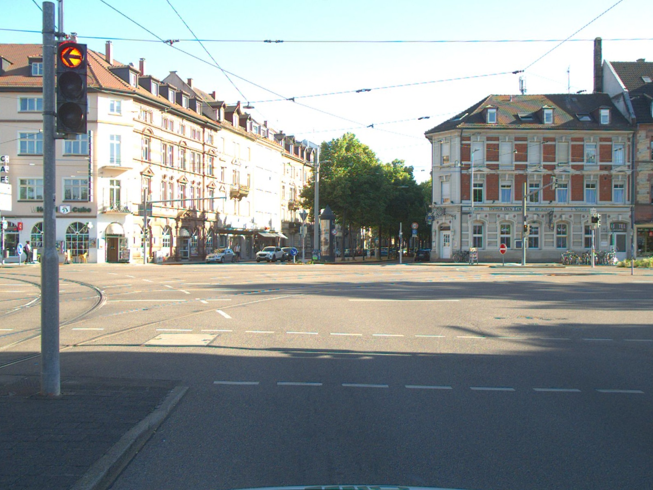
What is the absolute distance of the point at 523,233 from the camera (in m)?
53.0

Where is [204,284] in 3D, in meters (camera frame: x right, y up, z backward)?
(-4.18, -1.28, -22.49)

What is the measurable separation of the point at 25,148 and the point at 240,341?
179 ft

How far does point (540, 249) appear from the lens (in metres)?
58.0

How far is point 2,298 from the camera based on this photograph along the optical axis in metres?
16.8

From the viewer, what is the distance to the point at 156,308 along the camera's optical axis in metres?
14.0

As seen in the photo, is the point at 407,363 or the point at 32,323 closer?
the point at 407,363

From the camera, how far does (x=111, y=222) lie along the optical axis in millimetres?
57494

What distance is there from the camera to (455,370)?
786 centimetres

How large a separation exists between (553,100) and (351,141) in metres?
20.6

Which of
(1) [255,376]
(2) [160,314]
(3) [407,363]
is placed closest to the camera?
(1) [255,376]

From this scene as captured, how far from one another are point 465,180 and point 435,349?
50197mm

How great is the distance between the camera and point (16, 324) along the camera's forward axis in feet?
37.1

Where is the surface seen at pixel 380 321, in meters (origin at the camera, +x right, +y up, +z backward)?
(1.02, -1.38, -12.53)

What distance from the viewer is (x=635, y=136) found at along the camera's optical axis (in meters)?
58.3

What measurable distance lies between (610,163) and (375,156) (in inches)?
916

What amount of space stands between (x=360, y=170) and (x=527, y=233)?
21.9 meters

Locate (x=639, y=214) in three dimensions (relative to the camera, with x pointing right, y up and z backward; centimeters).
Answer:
(2764, 256, -5838)

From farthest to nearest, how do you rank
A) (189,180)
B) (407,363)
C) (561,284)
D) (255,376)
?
(189,180) → (561,284) → (407,363) → (255,376)

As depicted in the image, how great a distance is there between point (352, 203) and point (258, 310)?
56.8 meters

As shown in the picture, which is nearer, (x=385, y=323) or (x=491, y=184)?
(x=385, y=323)

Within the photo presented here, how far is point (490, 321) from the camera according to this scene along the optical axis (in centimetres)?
1277

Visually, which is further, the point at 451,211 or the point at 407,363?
the point at 451,211
